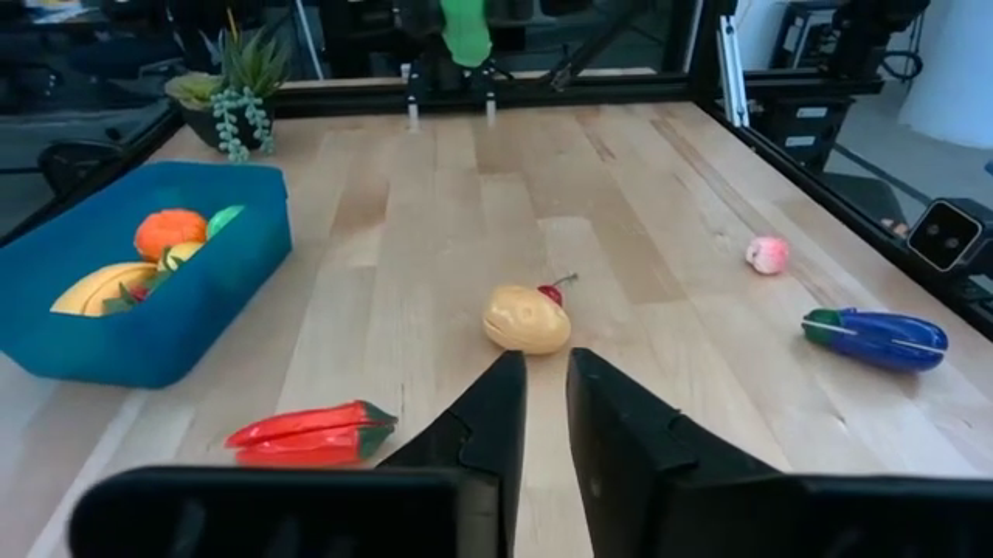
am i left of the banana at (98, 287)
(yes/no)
no
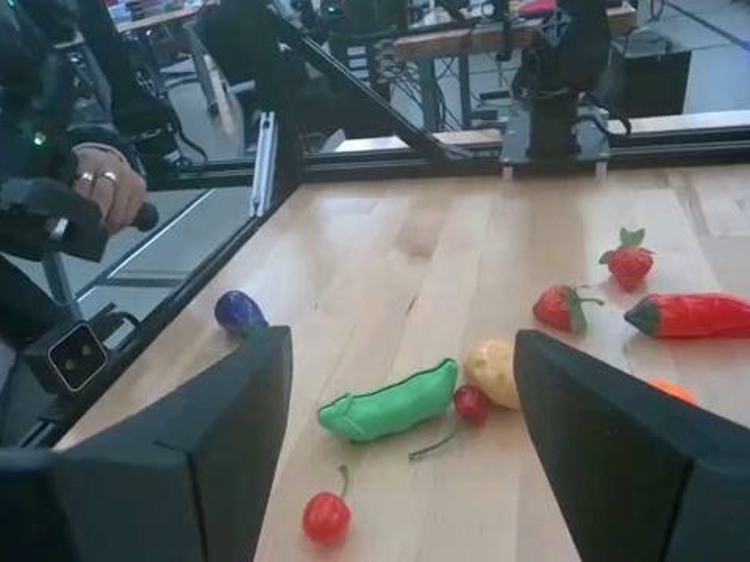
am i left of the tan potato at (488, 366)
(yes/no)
yes
